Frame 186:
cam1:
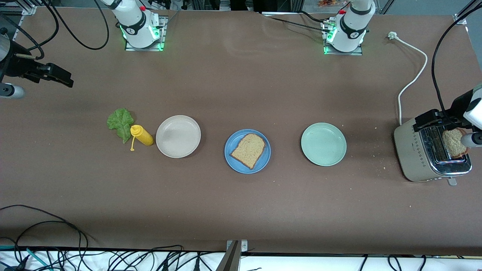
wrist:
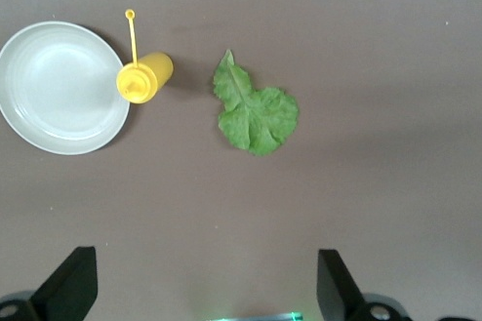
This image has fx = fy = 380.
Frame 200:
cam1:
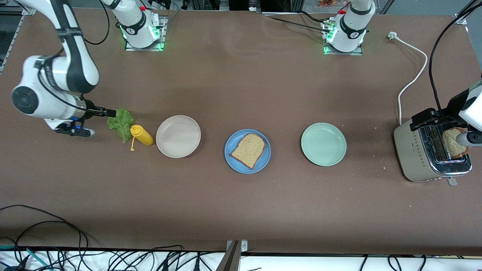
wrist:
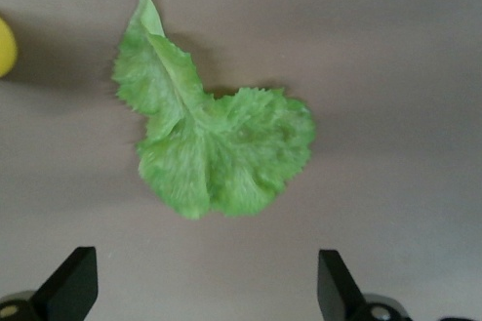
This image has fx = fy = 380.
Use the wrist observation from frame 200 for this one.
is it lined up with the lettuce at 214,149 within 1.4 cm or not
no
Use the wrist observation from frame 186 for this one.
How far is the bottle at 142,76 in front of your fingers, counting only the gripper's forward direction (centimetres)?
about 26.2 cm
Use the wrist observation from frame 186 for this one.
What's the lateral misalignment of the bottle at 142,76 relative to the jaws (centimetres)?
8.8 cm left
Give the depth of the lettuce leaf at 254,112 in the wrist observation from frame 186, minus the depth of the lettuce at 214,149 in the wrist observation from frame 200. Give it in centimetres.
31.6 cm
